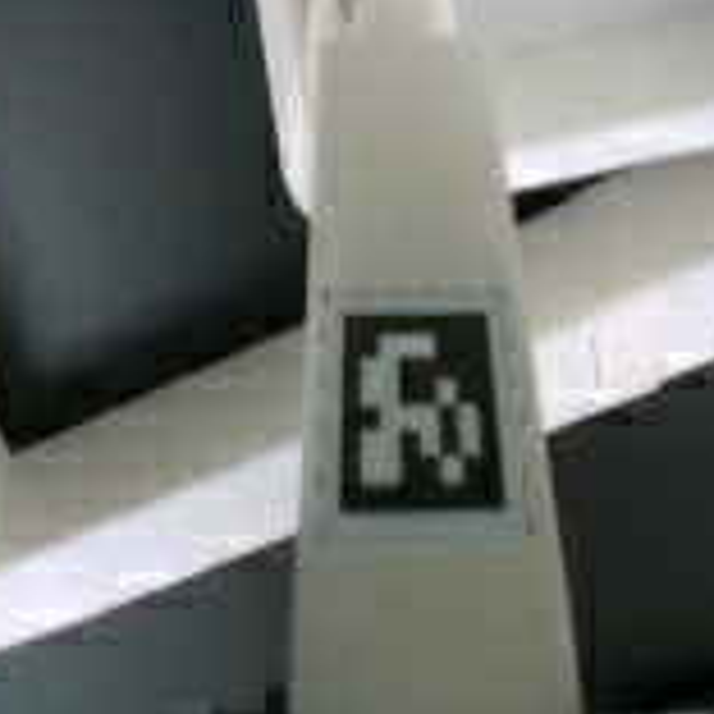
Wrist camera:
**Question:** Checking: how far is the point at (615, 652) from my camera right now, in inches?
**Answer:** 11

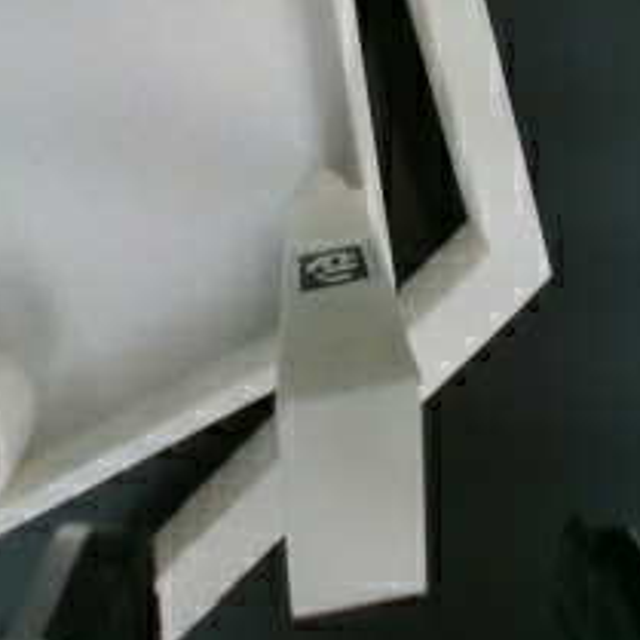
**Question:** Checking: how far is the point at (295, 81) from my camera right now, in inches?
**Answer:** 8

